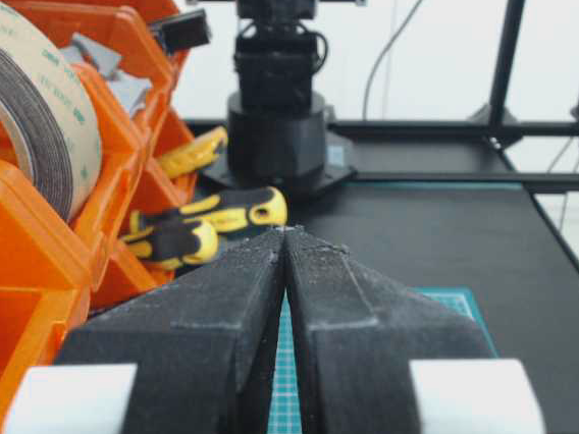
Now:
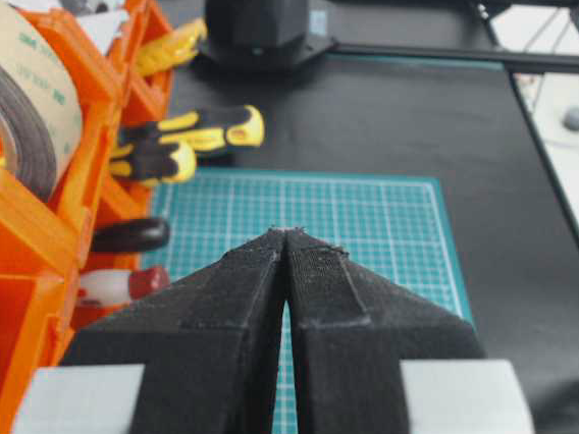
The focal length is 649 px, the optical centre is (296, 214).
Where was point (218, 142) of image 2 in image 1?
[241, 222]
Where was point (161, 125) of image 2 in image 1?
[183, 210]
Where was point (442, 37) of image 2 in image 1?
[459, 165]
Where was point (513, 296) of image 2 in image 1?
[567, 402]
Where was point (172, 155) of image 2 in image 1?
[195, 230]
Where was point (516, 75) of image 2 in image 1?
[537, 196]
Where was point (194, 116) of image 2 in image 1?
[216, 199]
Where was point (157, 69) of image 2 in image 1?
[180, 172]
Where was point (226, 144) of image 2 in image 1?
[249, 224]
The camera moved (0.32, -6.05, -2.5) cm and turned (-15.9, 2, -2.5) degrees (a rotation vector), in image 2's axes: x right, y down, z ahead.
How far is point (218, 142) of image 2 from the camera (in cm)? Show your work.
In image 1: (241, 222)
Lens distortion: small
With the camera's turn undone = (241, 222) rotated by (15.9, -2, 2.5) degrees = (219, 34)
Parallax in y = 34 - 142 = -108 px
Pixels from centre = 34 - 214 = -180 px
Depth = (focal length × move down - pixels from centre × move ahead) / parallax = (649 × (-6.05) - (-180) × (-2.5)) / (-108) = (-3926.45 - 450) / (-108) = -4376.45 / (-108) = 40.5 cm
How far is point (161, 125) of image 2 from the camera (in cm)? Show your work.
In image 1: (183, 210)
Lens distortion: small
With the camera's turn undone = (183, 210) rotated by (15.9, -2, 2.5) degrees = (158, 18)
Parallax in y = 18 - 125 = -107 px
Pixels from centre = 18 - 214 = -196 px
Depth = (focal length × move down - pixels from centre × move ahead) / parallax = (649 × (-6.05) - (-196) × (-2.5)) / (-107) = (-3926.45 - 490) / (-107) = -4416.45 / (-107) = 41.3 cm
